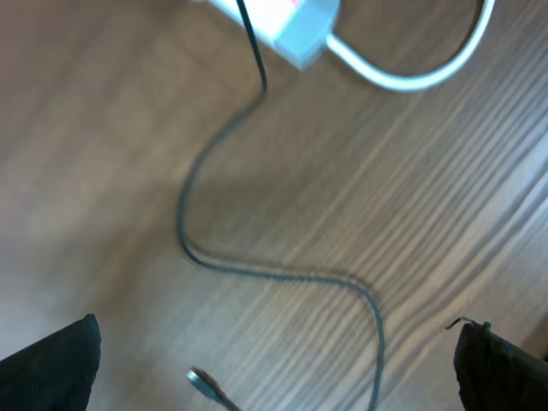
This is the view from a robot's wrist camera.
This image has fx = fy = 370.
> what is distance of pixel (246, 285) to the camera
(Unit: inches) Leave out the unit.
13.3
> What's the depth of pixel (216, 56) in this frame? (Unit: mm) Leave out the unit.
335
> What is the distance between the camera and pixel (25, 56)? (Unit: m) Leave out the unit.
0.354
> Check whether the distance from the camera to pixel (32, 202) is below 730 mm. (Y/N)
Y
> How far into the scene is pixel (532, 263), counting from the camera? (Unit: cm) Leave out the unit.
31.2
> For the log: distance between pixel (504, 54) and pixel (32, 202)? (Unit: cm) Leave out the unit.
44.9
